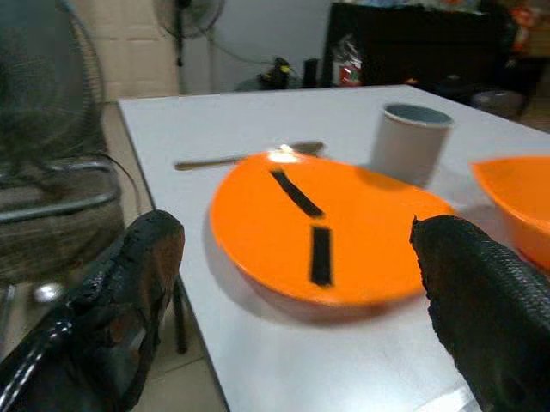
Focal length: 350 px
> I want to know how far pixel column 147, row 160 is from the camera. I need it in mm.
463 millimeters
> Tell me the distance between the orange plate at pixel column 327, row 232 and pixel column 492, row 300. I need it in mm.
267 millimeters
> Could you check which is nearer to the camera, pixel column 481, row 326 or the orange plate at pixel column 327, row 232?
pixel column 481, row 326
> How far from the camera would you say pixel column 115, row 252 is? I need it in mm.
72 millimeters
> Of pixel column 492, row 300 and pixel column 35, row 166, is the latter farther from the camera? Return a boolean.
true
> Check whether the distance from the camera to pixel column 140, row 360 is below 30 millimeters. Return a boolean.
false
> How long would a straight line from pixel column 35, row 166 to pixel column 115, row 252 be? I need it in mm.
924 millimeters
